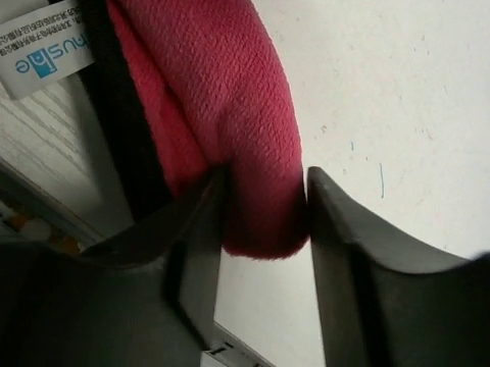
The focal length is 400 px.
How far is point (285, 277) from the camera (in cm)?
20.1
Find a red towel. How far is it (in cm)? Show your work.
Location: (203, 61)
Opposite edges: (134, 81), (263, 29)
Size in the image = sqrt((263 - 134)^2 + (81 - 29)^2) = 139 px
Real size: about 4.4 cm
Depth = focal length * real size / size in the image = 400 * 4.4 / 139 = 12.7 cm
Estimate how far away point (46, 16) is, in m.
0.12
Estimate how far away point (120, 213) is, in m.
0.14
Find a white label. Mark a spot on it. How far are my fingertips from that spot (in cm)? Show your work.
Where the fingertips would meet: pixel (265, 177), depth: about 14.9 cm
White label: pixel (38, 48), depth: about 12.1 cm
Forward = object depth - fingertip depth = 12.1 - 14.9 = -2.8 cm
Right of the fingertips: about -6.9 cm
Down from the fingertips: about -4.2 cm
Straight-line distance = sqrt(forward^2 + right^2 + down^2) = sqrt((-2.8)^2 + (-6.9)^2 + (-4.2)^2) = 8.5 cm
